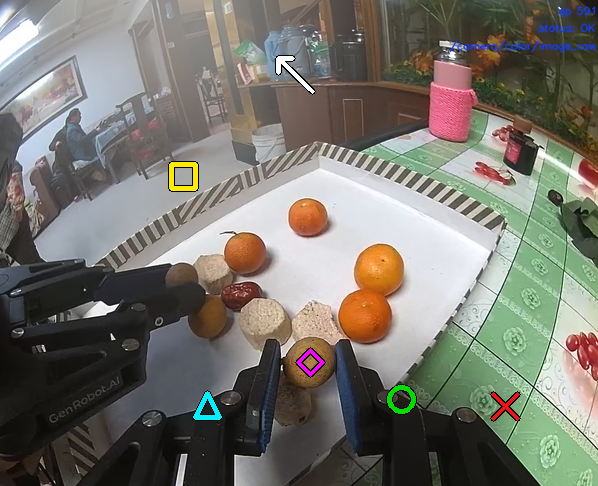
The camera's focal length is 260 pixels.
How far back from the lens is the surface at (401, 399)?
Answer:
6.9 centimetres
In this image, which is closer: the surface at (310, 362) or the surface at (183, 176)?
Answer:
the surface at (310, 362)
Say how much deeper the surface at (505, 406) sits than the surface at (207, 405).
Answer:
2.7 centimetres
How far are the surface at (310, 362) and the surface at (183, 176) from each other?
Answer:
261.2 centimetres
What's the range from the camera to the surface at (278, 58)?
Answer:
122.9 centimetres
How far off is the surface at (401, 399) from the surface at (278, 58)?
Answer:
162.2 centimetres
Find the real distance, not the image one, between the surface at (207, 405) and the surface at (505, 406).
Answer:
16.0 centimetres
